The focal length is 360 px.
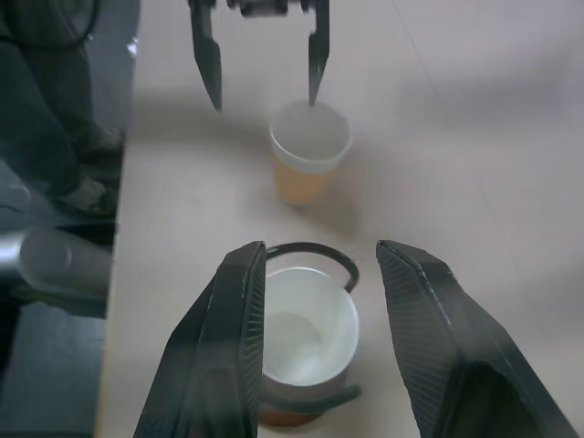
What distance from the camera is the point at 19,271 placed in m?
0.394

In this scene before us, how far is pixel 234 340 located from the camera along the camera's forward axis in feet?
0.201

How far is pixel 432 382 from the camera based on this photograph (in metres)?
0.067

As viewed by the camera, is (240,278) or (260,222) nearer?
(240,278)

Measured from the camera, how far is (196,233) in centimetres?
34.5

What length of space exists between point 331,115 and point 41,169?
3.102ft

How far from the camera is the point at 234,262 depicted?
0.263ft

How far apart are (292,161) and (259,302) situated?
0.232m

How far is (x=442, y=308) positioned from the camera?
66mm

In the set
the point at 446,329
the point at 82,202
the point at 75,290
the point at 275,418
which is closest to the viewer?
the point at 446,329

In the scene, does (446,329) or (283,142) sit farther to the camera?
(283,142)

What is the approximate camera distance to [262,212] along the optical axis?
1.185 feet

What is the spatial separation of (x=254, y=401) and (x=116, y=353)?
10.65 inches

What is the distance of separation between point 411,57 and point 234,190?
0.344 m

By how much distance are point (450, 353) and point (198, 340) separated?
4.3 cm

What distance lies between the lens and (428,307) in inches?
2.70

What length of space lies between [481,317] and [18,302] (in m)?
0.492

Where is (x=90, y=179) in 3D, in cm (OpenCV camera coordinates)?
(-63.7, -12.8, 115.9)

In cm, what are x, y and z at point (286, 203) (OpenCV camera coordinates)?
(-0.1, -1.5, 36.7)

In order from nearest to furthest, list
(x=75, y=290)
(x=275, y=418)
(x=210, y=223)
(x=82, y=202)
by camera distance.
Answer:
(x=275, y=418), (x=210, y=223), (x=75, y=290), (x=82, y=202)

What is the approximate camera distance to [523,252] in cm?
37.1

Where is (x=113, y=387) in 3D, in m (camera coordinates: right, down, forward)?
(-0.135, 0.132, 0.278)

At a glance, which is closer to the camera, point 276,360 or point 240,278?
point 240,278
